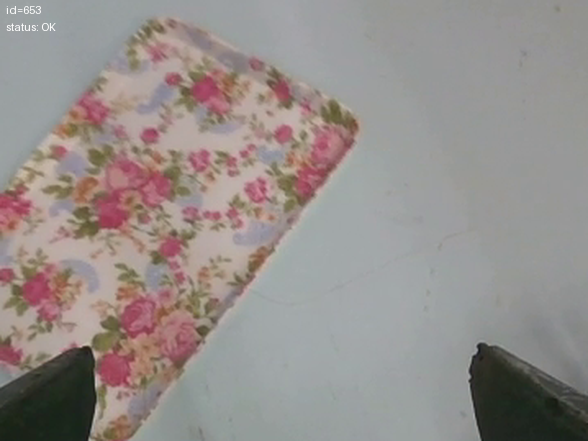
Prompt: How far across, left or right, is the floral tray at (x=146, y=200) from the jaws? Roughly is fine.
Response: 11 cm to the left

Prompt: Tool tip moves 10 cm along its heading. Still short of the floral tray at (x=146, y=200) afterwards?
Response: yes

